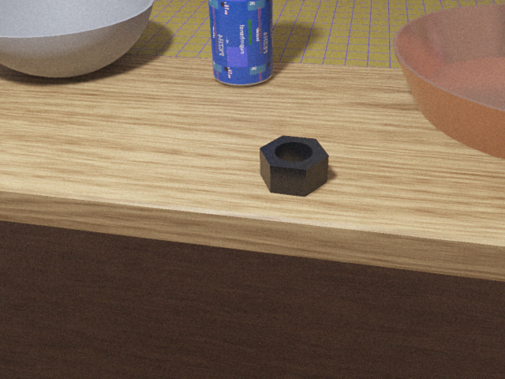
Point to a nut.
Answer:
(293, 173)

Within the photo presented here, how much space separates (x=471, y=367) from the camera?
3.344ft

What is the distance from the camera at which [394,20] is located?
2.013 ft

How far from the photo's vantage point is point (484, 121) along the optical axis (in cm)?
35.2

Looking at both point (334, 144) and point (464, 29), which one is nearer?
point (334, 144)

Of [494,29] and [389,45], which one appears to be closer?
[494,29]

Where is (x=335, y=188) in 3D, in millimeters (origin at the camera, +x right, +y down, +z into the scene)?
(53, -1, 350)

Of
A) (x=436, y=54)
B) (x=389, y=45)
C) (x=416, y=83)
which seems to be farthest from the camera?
(x=389, y=45)

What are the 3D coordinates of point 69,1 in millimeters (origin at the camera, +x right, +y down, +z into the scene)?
(-192, -196, 576)

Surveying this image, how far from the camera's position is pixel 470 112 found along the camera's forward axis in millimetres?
354

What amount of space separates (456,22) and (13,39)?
0.380m

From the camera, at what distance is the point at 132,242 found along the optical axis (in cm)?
133.6

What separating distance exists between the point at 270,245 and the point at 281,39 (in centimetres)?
30.0

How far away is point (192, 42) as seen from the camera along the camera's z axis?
0.571m

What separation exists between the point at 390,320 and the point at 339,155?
0.819 m

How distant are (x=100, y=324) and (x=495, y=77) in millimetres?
913

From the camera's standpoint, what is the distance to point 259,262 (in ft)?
4.154

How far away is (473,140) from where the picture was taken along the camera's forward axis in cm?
37.7
